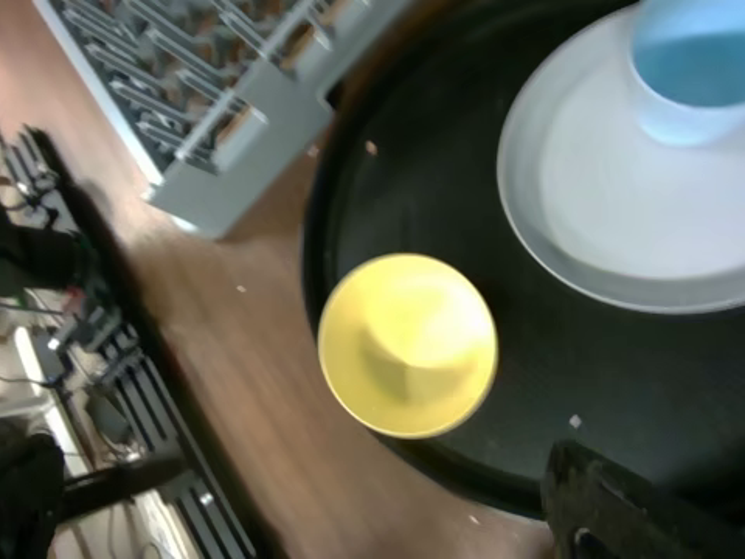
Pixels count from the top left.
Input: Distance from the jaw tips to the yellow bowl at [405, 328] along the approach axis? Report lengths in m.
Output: 0.256 m.
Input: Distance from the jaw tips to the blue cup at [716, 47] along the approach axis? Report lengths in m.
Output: 0.231 m.
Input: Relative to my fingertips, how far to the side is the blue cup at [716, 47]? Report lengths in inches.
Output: Roughly 8.9 in right.
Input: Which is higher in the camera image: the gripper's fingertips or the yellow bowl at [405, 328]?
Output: The yellow bowl at [405, 328] is higher in the camera image.
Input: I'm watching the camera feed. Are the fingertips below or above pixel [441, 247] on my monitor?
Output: In the camera image, the fingertips are below pixel [441, 247].
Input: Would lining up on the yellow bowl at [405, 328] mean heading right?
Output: Yes
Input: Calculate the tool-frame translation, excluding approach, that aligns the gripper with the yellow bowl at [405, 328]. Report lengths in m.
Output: Move 0.077 m right and 0.119 m down.
